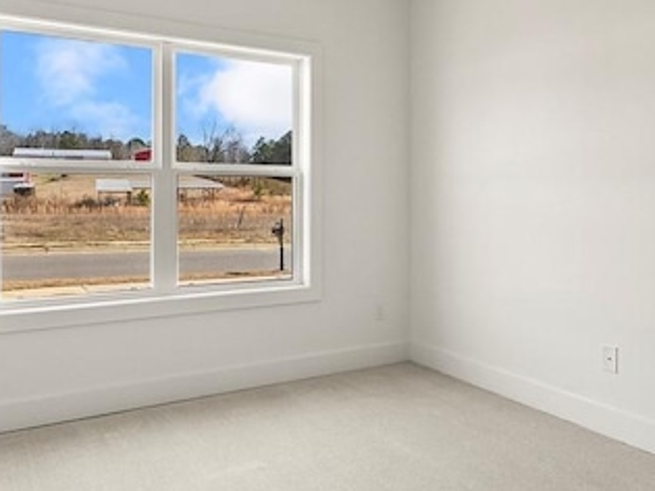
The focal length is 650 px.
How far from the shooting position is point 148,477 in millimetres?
2821

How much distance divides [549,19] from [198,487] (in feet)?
9.53

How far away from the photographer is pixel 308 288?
4.25 metres

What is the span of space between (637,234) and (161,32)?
9.00 ft

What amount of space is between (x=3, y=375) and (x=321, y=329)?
1.86 m

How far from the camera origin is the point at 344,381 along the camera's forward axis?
4.18 m

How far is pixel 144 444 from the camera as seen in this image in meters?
3.18

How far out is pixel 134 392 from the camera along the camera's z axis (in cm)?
367

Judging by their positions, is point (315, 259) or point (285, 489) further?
point (315, 259)

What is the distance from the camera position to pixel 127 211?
148 inches

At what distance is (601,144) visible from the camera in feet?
10.6

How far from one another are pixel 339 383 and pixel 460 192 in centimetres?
143

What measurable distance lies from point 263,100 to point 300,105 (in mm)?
257

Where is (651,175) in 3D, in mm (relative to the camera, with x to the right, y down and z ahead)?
(1520, -333, 2992)

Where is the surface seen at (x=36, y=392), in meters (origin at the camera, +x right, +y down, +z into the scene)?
(-1.49, 0.74, 3.43)

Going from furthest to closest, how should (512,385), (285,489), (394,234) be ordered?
(394,234)
(512,385)
(285,489)

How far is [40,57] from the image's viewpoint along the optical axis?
343cm

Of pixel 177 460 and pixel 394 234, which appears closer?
pixel 177 460

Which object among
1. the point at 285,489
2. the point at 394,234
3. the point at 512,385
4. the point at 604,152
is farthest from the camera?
the point at 394,234

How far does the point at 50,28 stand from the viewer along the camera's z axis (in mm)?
3396

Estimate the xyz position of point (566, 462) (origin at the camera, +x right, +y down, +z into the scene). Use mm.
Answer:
(1064, 953, 2959)

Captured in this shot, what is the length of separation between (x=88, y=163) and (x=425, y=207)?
7.21 feet
